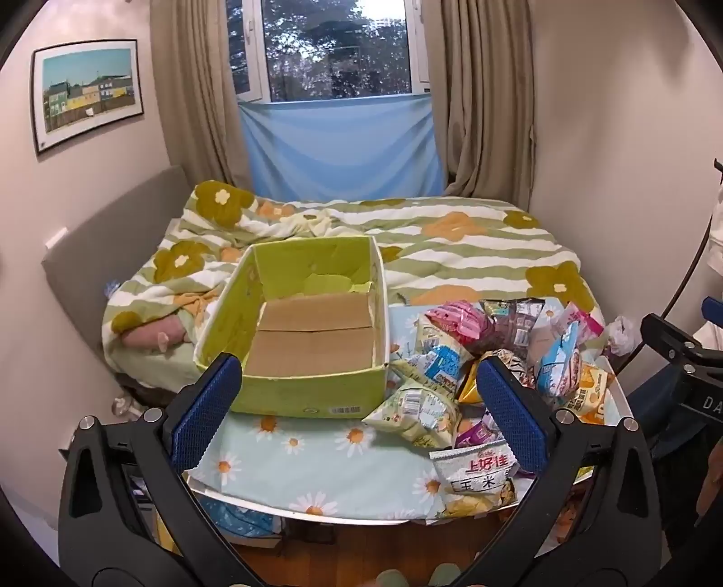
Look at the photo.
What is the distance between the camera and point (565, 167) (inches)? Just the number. 40.8
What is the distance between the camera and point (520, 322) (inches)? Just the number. 15.1
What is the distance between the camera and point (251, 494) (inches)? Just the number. 10.3
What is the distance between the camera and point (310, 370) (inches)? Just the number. 16.7
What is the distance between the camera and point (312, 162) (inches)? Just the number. 62.5
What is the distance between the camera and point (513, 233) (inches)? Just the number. 41.9
